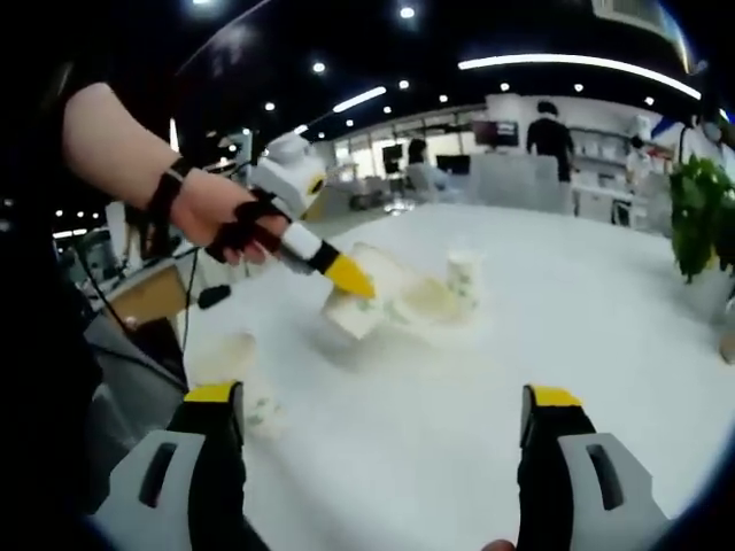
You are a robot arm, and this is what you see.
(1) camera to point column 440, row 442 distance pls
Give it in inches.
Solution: 6.6 in
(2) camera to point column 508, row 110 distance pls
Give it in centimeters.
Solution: 348.7 cm
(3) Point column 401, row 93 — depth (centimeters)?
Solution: 404.9 cm
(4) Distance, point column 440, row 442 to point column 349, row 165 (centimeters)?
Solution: 594.2 cm
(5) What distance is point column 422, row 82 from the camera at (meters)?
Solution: 3.425 m
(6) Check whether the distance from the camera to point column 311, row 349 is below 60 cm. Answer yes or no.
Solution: yes
